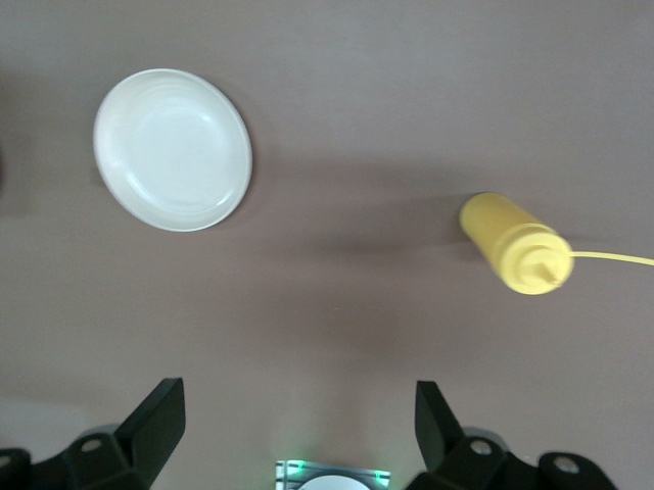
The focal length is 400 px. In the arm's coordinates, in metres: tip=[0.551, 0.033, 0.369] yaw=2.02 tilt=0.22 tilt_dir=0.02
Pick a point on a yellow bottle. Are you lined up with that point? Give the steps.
Yellow bottle: at (525, 252)
Going straight down, the gripper lands at: (344, 203)
Offset right in the picture: about 0.167 m
Offset up in the picture: about -0.007 m
Picture right, in the arm's axes = (cos(yaw), sin(yaw)) = (cos(2.02), sin(2.02)) = (-0.434, 0.901)
Picture up, in the arm's axes = (-sin(yaw), cos(yaw)) = (-0.901, -0.434)
Move = offset right * picture right + offset up * picture up = 0.167 * (-0.434, 0.901) + (-0.007) * (-0.901, -0.434) = (-0.066, 0.154) m
Target = tip + move = (0.551, 0.033) + (-0.066, 0.154) = (0.485, 0.187) m
Length of the move = sqrt((-0.066)^2 + 0.154^2) = 0.168 m
Lined up (within 0.02 m)? 0.168 >= 0.02, so no
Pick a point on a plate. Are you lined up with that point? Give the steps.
Plate: at (171, 140)
Going straight down, the gripper lands at: (344, 203)
Offset right in the picture: about -0.220 m
Offset up in the picture: about 0.082 m
Picture right, in the arm's axes = (cos(yaw), sin(yaw)) = (cos(2.02), sin(2.02)) = (-0.434, 0.901)
Picture up, in the arm's axes = (-sin(yaw), cos(yaw)) = (-0.901, -0.434)
Move = offset right * picture right + offset up * picture up = -0.220 * (-0.434, 0.901) + 0.082 * (-0.901, -0.434) = (0.022, -0.234) m
Target = tip + move = (0.551, 0.033) + (0.022, -0.234) = (0.573, -0.201) m
Length of the move = sqrt(0.022^2 + (-0.234)^2) = 0.235 m
Lined up (within 0.02 m)? 0.235 >= 0.02, so no
